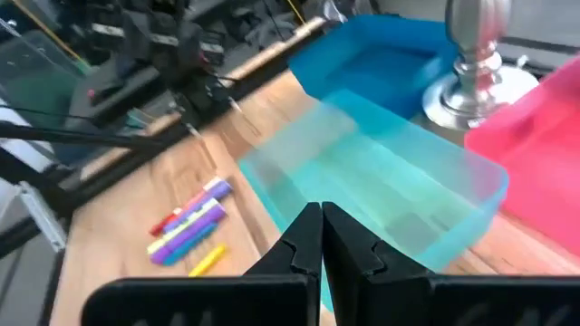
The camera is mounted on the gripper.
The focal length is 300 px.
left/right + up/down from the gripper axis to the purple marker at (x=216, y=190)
Left 0.135 m, down 0.146 m
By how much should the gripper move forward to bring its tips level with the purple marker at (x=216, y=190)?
0.320 m
